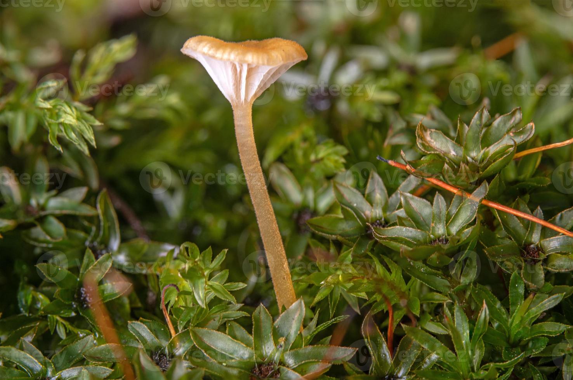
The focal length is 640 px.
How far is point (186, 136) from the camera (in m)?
0.094
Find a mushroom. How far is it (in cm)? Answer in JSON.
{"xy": [240, 92], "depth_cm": 6.2}
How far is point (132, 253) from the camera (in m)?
0.071
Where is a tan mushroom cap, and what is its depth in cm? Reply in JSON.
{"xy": [247, 50], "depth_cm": 5.7}
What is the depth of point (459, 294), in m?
0.062
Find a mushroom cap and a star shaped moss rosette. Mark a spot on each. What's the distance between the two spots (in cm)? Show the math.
Mushroom cap: pixel (244, 64), depth ≈ 5.9 cm
Star shaped moss rosette: pixel (473, 147), depth ≈ 6.4 cm
Offset across the image ≈ 2.4 cm
Depth offset = 6.4 - 5.9 = 0.5 cm
Distance = √(offset across the image² + depth offset²) = √(2.4² + 0.5²) = 2.5 cm
